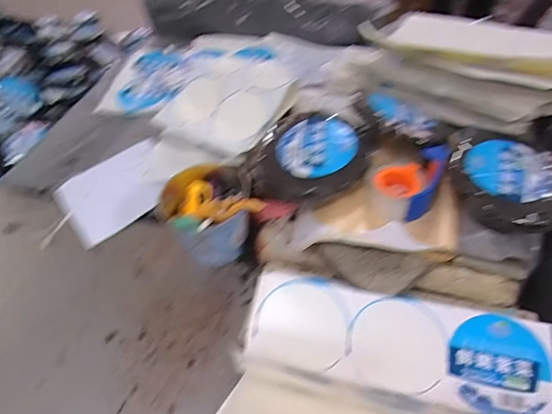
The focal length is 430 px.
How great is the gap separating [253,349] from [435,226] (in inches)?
13.68

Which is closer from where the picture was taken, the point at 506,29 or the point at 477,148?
the point at 477,148

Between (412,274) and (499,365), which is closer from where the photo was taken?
(499,365)

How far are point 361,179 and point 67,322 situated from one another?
21.92 inches

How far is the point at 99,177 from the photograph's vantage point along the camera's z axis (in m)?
0.97

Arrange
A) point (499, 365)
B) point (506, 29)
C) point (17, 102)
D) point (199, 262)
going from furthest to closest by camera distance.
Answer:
point (17, 102) > point (506, 29) > point (199, 262) > point (499, 365)

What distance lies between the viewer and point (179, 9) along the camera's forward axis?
132.1 cm

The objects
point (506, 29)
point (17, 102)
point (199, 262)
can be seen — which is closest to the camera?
point (199, 262)

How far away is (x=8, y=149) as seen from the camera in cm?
121.9

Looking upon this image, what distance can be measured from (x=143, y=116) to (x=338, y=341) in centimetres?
77.2

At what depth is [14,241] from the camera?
34.80 inches

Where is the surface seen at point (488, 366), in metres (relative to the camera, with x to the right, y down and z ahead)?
(0.291, 0.218, 0.572)

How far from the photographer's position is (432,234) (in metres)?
0.68

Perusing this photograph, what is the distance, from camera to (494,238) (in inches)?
27.10

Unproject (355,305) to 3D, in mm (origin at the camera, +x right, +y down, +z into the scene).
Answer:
(119, 148, 634)

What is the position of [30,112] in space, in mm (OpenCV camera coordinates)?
(-833, -322, 1475)

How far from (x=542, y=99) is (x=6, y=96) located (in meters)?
1.56

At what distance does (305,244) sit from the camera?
0.72 m

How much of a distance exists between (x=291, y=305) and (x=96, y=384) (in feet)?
1.09

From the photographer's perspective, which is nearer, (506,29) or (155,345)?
(155,345)

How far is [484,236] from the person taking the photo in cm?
67.5

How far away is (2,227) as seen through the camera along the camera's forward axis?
36.01 inches

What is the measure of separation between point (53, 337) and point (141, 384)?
182mm
